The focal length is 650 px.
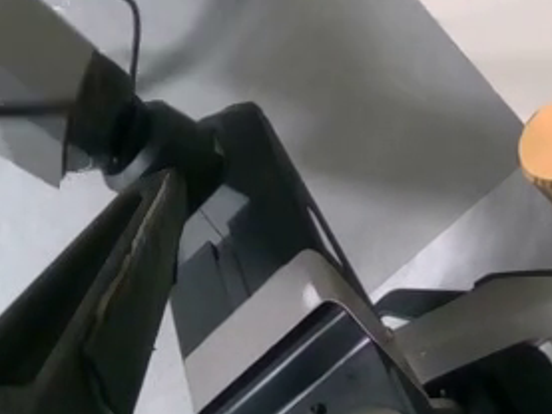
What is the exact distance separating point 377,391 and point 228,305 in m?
0.149

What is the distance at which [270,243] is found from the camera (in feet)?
1.901

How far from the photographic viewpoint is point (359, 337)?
20.57 inches

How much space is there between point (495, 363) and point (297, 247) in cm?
30.6

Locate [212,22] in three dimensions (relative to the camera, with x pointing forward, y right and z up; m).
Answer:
(0.685, -0.061, 0.188)

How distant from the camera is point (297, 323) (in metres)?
0.519

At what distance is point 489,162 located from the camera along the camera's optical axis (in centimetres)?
87.7

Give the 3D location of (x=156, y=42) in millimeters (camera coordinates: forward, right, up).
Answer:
(700, -118, 169)

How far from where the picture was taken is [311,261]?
21.43 inches

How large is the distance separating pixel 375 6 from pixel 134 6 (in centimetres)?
24.4

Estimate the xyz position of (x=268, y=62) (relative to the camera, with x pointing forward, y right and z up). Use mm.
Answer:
(728, -5, 159)

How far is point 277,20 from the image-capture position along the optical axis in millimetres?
685

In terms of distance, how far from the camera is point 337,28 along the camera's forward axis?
27.34 inches

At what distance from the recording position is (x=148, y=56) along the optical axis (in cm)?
71.1

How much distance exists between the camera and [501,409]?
2.231 ft

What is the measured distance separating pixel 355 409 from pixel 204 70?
0.402 meters
